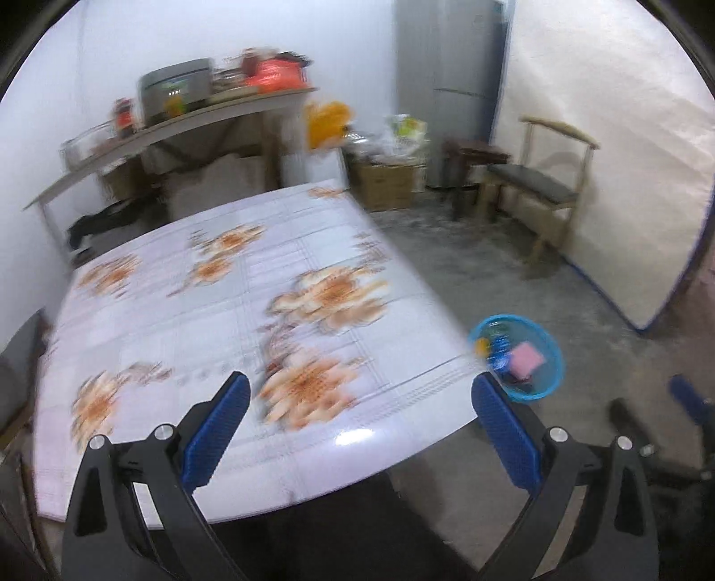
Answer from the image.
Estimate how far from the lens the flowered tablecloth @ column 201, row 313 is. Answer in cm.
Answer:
The camera is 31.2cm from the flowered tablecloth @ column 201, row 313.
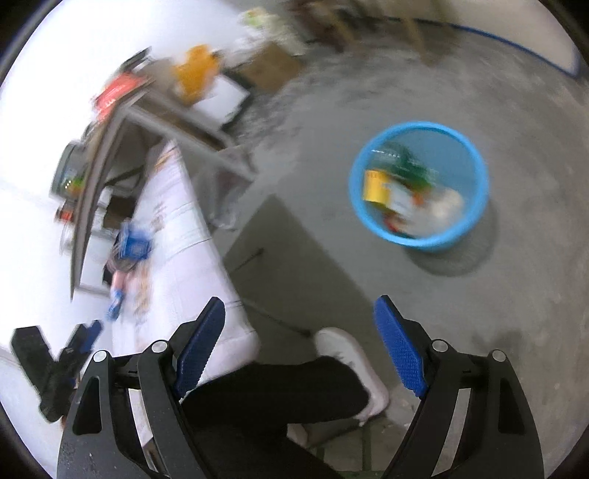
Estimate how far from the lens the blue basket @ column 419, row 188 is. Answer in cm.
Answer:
The camera is 43.5cm from the blue basket @ column 419, row 188.
